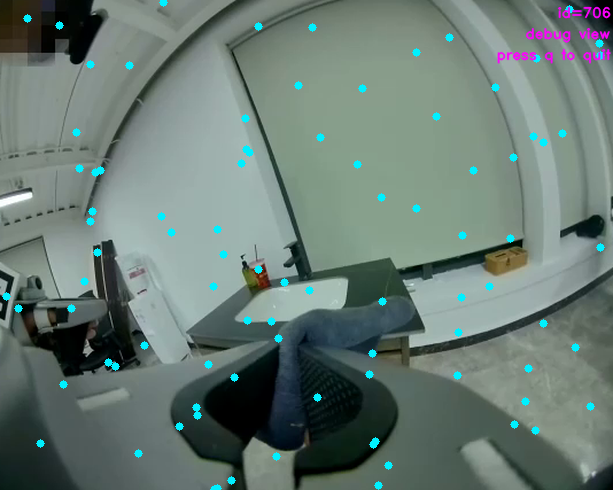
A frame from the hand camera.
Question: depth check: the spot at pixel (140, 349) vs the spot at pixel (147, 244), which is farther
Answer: spot at pixel (140, 349)

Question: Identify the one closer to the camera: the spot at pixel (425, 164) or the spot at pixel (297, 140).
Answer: spot at pixel (425, 164)

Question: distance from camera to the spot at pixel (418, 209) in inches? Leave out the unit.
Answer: 35

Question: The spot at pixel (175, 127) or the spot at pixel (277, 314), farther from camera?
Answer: spot at pixel (175, 127)

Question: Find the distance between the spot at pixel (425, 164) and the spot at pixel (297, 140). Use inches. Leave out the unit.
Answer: 29

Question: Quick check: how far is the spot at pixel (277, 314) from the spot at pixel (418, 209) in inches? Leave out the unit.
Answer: 36

